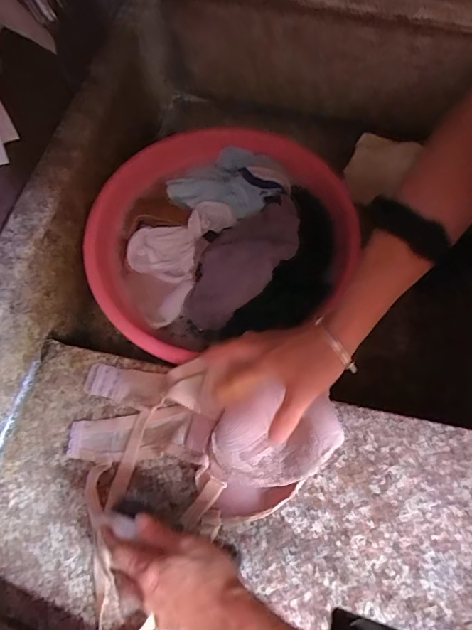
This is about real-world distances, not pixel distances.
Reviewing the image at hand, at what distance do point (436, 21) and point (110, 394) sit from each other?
66.3 cm

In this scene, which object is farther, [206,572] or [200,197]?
[200,197]

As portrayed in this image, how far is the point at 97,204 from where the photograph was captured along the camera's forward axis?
57.6 centimetres

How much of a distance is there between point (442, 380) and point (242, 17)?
615 mm

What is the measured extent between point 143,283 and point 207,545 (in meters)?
0.347

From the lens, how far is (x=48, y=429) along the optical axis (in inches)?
20.03

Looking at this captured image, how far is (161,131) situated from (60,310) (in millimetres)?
380

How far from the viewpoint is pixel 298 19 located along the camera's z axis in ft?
2.096

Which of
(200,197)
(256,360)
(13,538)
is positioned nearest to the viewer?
(256,360)

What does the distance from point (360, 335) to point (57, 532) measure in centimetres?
37.9

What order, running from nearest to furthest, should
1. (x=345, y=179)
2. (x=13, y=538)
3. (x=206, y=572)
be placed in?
(x=206, y=572)
(x=13, y=538)
(x=345, y=179)

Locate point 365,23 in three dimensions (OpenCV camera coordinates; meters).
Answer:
(0.185, -0.416, 0.618)

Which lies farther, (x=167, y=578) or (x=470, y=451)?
(x=470, y=451)

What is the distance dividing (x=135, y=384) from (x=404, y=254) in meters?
0.328

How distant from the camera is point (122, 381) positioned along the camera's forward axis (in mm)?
509

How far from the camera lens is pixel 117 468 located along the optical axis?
1.535 ft

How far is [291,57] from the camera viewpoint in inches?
27.77

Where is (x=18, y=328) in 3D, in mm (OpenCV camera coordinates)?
(-253, 16, 498)

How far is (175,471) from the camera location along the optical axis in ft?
1.490

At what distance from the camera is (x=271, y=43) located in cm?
69.0

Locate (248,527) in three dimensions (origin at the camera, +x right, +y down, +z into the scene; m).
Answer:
(0.012, 0.210, 0.416)

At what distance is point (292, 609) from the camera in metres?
0.380

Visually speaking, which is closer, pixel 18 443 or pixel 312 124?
pixel 18 443
